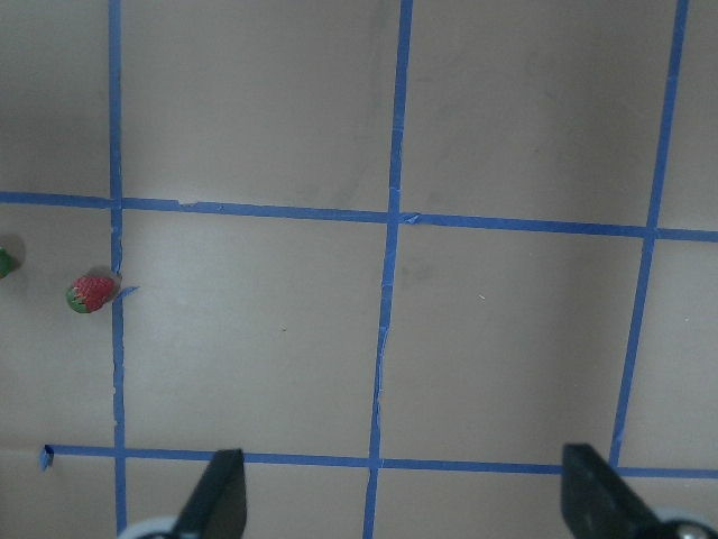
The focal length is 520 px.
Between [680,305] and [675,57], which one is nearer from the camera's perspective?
[675,57]

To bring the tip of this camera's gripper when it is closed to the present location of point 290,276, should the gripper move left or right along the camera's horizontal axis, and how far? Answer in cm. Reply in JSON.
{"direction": "left", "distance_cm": 7.6}

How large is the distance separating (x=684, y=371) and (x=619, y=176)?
0.654 feet

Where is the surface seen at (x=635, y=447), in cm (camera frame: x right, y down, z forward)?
(26.9, 17.3, 50.9)

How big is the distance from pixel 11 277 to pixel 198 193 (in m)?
0.184

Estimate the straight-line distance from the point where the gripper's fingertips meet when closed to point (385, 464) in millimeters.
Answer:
366

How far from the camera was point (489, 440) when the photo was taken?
1.650 ft

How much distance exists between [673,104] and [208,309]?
45.2cm

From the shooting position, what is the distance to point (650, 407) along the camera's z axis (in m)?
0.502

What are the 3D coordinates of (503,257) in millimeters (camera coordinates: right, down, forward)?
(130, -12, 475)

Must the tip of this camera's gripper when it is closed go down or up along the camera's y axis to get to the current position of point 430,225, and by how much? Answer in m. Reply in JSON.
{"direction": "up", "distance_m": 0.099}

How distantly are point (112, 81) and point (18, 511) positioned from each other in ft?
1.352

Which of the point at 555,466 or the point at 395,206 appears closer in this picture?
the point at 395,206

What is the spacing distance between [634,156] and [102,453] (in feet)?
1.836

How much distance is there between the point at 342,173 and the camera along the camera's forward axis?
1.503 feet

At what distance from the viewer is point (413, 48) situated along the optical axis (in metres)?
0.443

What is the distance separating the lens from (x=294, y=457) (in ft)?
1.638

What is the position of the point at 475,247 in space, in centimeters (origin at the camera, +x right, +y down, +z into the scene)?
(10.4, -2.2, 47.2)

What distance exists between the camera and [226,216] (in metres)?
0.461

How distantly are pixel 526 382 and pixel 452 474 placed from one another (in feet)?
0.379

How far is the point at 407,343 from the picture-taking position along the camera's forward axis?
0.485 meters

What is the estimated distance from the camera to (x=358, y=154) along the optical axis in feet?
1.495

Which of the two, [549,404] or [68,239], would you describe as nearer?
[68,239]

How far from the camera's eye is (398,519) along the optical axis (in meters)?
0.513

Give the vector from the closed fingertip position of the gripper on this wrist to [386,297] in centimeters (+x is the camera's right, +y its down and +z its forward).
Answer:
(1.1, -3.4, 31.7)
